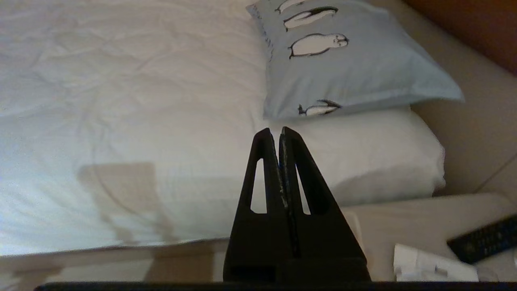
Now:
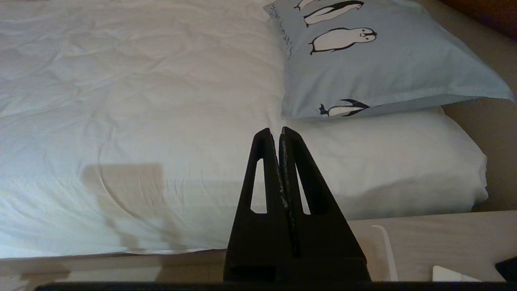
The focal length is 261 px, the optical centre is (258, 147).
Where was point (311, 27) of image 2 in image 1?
[290, 31]
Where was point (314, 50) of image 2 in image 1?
[292, 54]
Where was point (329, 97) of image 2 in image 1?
[307, 98]
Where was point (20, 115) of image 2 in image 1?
[11, 118]
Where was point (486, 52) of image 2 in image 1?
[446, 55]
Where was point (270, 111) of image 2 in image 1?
[254, 111]
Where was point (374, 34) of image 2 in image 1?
[346, 40]
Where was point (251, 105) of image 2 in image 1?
[236, 105]
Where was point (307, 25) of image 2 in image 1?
[287, 29]
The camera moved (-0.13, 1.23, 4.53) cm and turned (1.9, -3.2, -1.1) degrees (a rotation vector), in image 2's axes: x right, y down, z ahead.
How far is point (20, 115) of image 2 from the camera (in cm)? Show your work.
Same point in image 1: (11, 118)
Lens distortion: small
Without the rotation = (11, 118) rotated by (-1.9, 3.2, 1.1) degrees = (38, 124)
Shift in x = 38 - 20 = 18 px
Pixels from centre = 38 - 258 = -220 px
Depth = (focal length × move right - pixels from centre × move ahead) / shift = (261 × (-0.13) - (-220) × 4.53) / 18 = (-33.93 - (-996.6)) / 18 = 962.67 / 18 = 53.5 cm
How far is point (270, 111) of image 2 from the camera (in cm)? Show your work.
Same point in image 1: (254, 111)
Lens distortion: small
Without the rotation = (254, 111) rotated by (-1.9, 3.2, 1.1) degrees = (269, 120)
Shift in y = 120 - 111 = 9 px, too small to triangulate
Depth ≈ 53.8 cm
